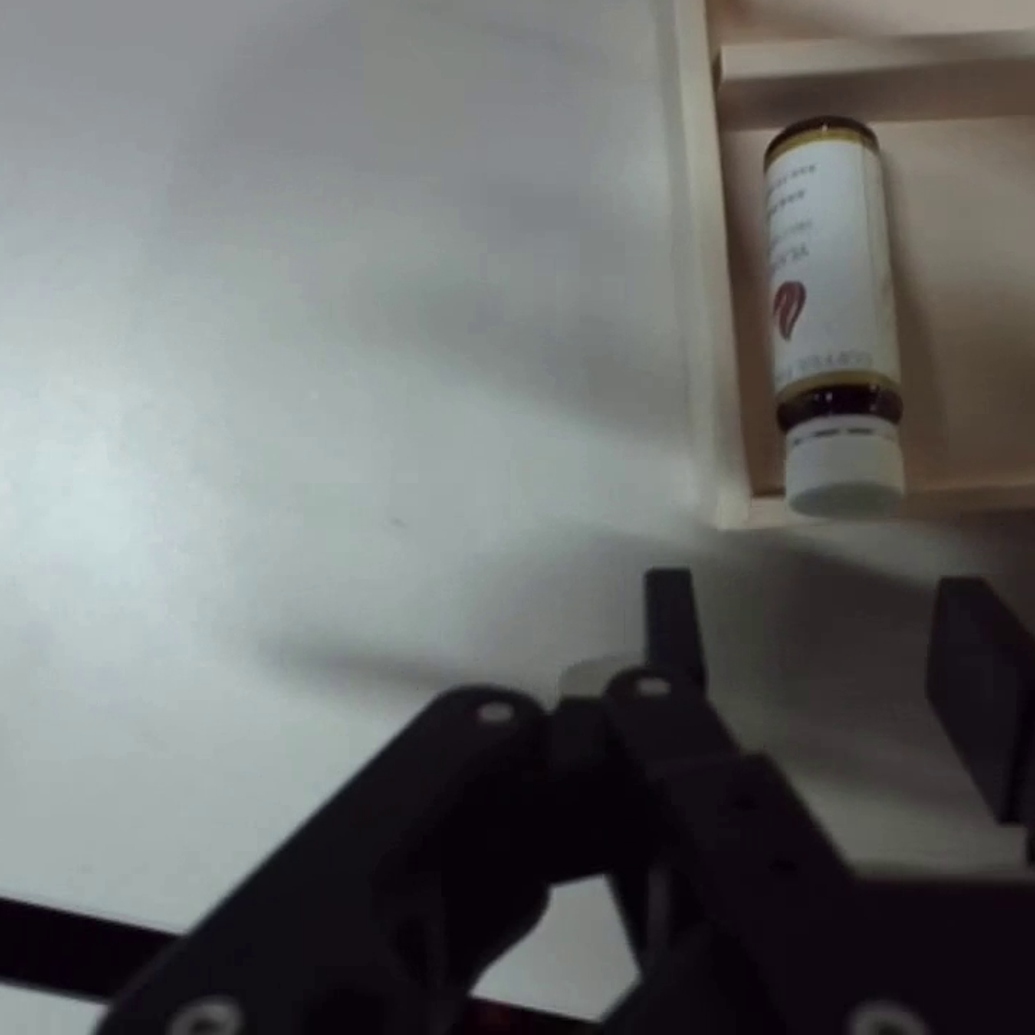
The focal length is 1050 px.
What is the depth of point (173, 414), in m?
0.22
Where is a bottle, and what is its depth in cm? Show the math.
Pixel: (834, 260)
Edge pixels: (770, 324), (896, 314)
Apparent span = √((896 − 770)² + (324 − 314)²) = 126 px
Real span ≈ 2.5 cm
Distance = focal length × real span ÷ apparent span = 1050 × 2.5 ÷ 126 = 20.8 cm
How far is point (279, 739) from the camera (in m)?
0.23
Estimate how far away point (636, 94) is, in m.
0.23
